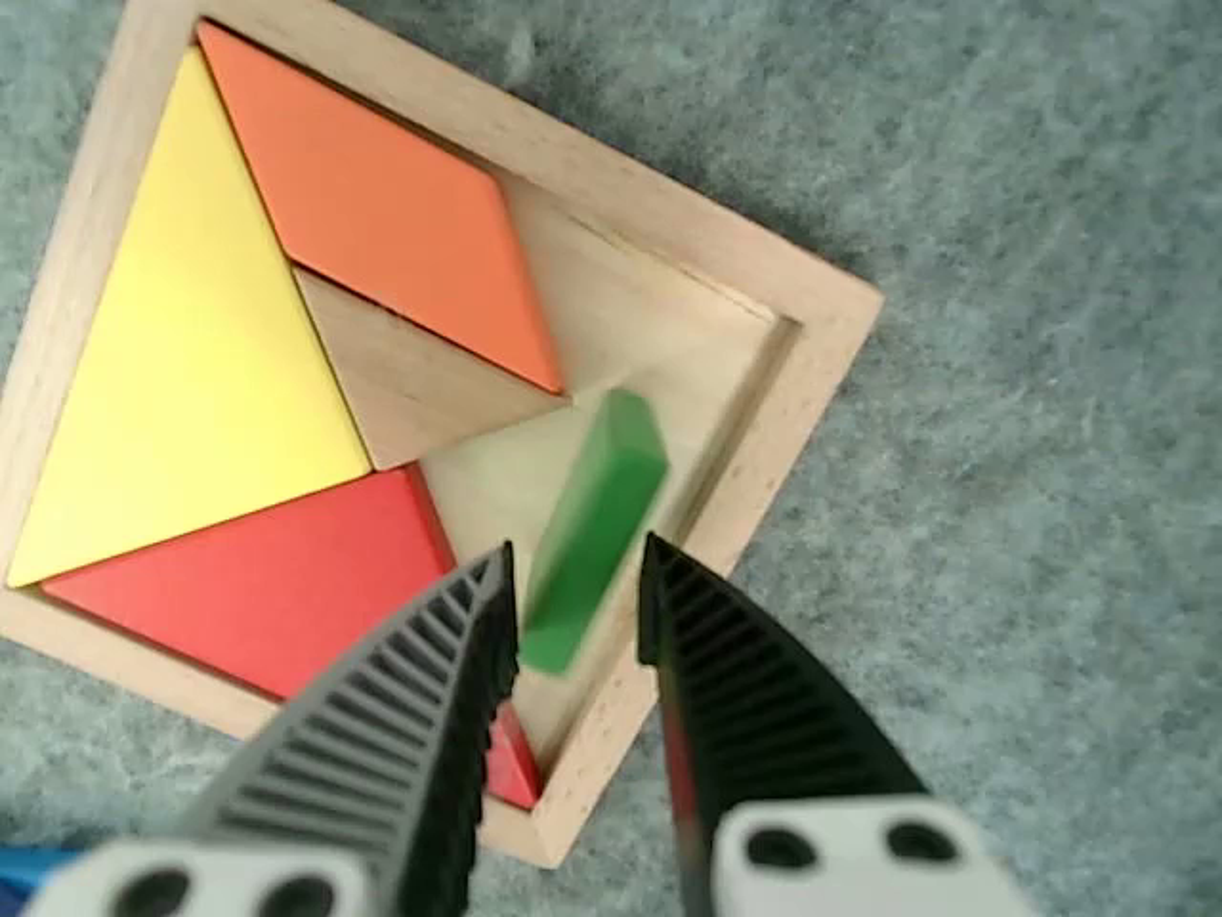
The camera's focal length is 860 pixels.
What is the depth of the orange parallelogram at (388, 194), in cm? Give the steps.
True size ≈ 2.7 cm
Edges: (340, 286), (420, 134)
Size in pixels = sqrt((420 - 340)^2 + (286 - 134)^2) = 172 px
Distance from the camera = focal length * true size / size in pixels = 860 * 2.7 / 172 = 13.5 cm
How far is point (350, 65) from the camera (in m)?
0.131
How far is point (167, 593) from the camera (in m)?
0.159
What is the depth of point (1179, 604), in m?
0.158
